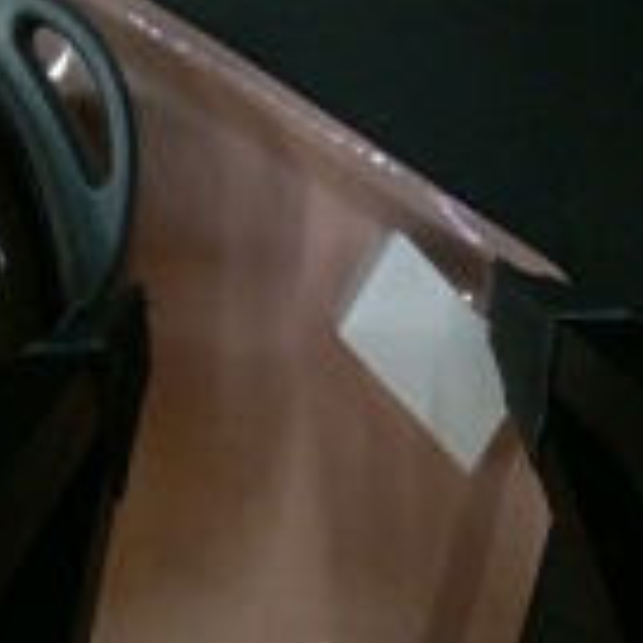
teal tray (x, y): Not in view.
pinkish tray pixel: (292,526)
